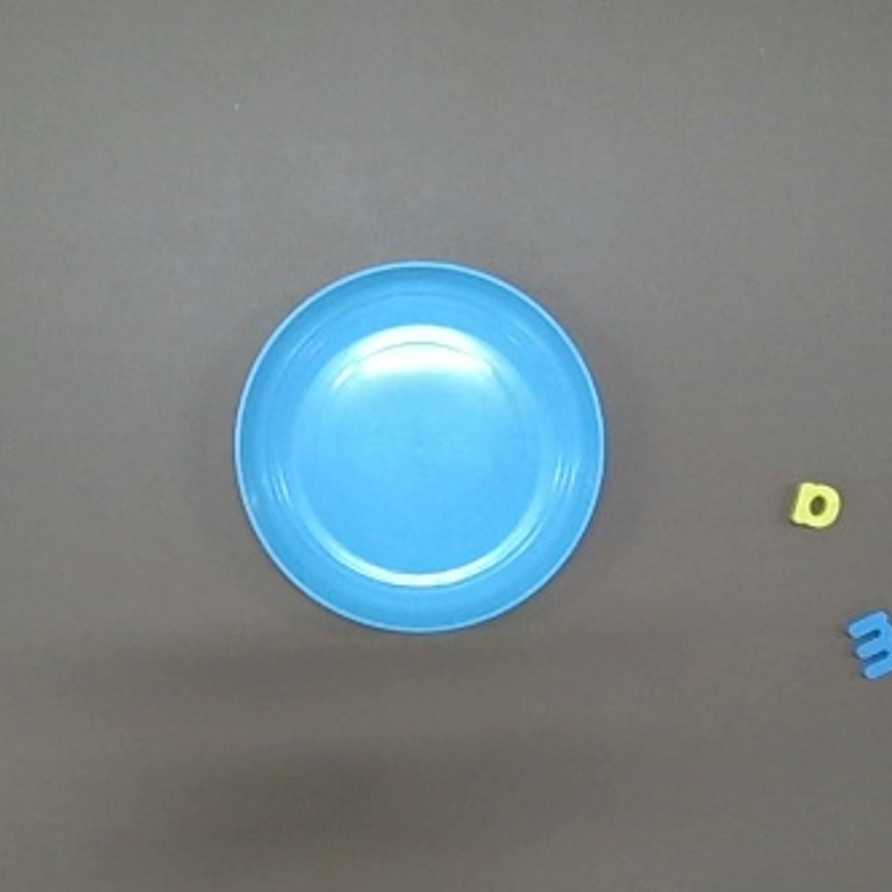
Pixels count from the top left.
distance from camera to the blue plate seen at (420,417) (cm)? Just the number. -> 56.8
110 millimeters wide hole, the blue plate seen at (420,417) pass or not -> nope
